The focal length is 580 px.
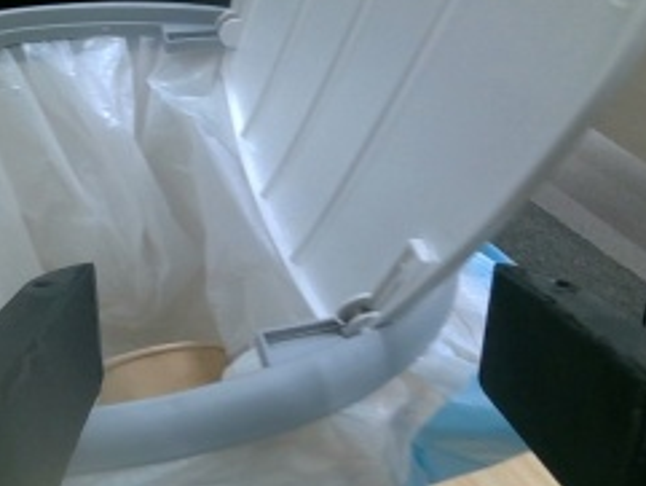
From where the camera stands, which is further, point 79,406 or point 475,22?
point 475,22

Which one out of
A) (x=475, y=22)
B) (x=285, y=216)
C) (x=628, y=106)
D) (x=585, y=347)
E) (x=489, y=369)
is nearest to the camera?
(x=585, y=347)

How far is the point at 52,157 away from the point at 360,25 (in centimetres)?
15.1

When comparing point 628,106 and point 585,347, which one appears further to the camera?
point 628,106

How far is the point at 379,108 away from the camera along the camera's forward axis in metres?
0.159

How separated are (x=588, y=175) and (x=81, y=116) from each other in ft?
5.393

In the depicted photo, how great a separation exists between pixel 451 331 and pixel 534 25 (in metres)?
0.084

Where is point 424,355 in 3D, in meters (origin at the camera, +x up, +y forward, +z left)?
(-0.030, 0.161, -0.027)

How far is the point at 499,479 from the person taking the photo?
1.324ft

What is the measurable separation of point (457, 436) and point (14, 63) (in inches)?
8.34

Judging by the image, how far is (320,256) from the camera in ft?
0.600

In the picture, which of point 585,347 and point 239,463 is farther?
point 239,463

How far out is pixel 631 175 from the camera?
1.570m

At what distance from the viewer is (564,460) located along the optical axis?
8.6 cm

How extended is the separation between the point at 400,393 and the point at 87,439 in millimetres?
80

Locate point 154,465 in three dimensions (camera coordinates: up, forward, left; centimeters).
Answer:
(-5.1, 12.7, 3.8)

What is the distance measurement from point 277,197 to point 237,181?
0.084ft

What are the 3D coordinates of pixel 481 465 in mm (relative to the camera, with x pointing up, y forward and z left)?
(-57, 154, -40)

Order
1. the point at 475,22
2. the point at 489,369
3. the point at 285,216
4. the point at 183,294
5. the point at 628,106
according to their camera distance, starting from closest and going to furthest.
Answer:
1. the point at 489,369
2. the point at 475,22
3. the point at 285,216
4. the point at 183,294
5. the point at 628,106

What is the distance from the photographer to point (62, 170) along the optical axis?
0.247 metres

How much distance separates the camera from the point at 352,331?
15.2 centimetres

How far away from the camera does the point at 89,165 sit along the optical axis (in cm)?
25.1

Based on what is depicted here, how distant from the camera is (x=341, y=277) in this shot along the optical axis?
0.569ft
